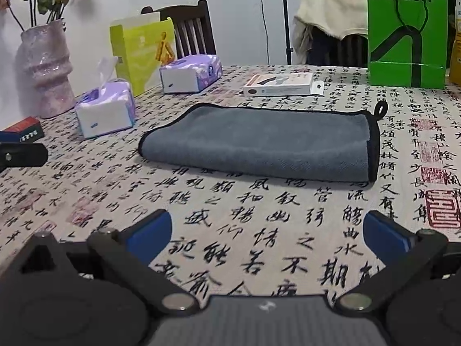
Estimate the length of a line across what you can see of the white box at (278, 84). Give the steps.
Physical size ≈ 16.4 cm
Endpoints: (245, 84), (323, 84)
Size in the image = 323 - 245 = 78 px
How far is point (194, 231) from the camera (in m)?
0.25
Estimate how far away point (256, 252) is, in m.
0.23
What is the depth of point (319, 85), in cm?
61.4
